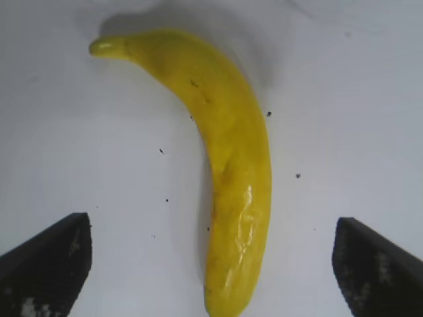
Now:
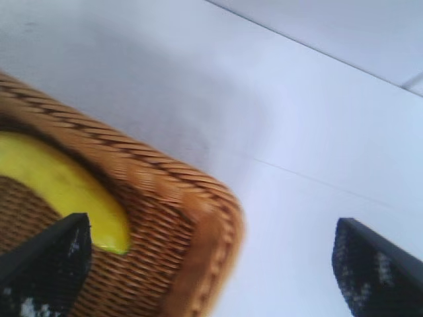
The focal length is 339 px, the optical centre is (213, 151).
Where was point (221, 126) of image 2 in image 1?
out of view
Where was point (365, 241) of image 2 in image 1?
on the gripper
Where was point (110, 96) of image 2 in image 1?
out of view
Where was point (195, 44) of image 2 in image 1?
out of view
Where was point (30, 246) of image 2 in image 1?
on the gripper
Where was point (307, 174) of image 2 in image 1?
out of view
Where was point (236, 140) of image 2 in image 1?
out of view
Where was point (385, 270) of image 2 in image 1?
on the gripper
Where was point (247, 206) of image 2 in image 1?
out of view
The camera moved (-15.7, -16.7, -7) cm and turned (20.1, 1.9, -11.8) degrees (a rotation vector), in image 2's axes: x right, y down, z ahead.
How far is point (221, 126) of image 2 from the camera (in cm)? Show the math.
Match in image 1: out of view, so can't triangulate
Depth by eye: about 31.4 cm
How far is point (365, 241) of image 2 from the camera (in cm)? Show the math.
Match in image 1: it moves with the camera, so can't triangulate
Depth by eye: about 10.1 cm
